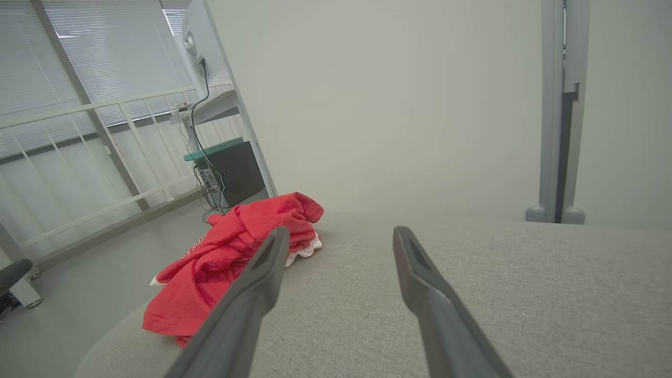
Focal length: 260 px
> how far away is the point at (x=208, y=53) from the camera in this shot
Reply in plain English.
The point at (x=208, y=53) has a depth from the camera of 4.3 feet.
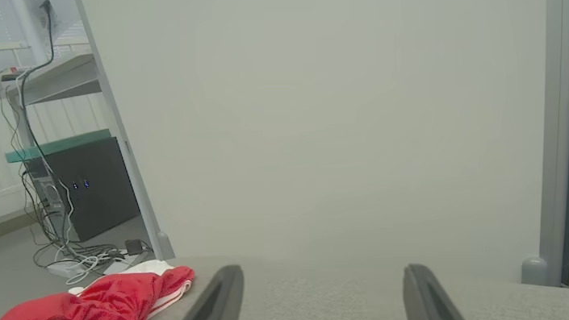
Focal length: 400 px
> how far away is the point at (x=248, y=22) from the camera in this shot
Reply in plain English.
The point at (x=248, y=22) has a depth from the camera of 2.6 feet.
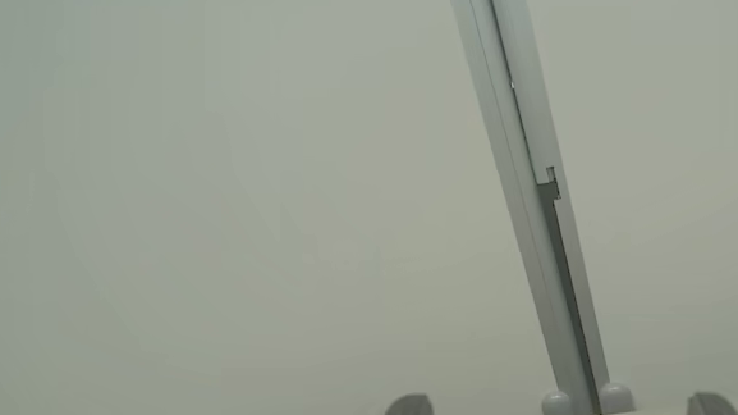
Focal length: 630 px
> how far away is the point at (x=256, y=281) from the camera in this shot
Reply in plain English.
The point at (x=256, y=281) has a depth from the camera of 2.7 feet.
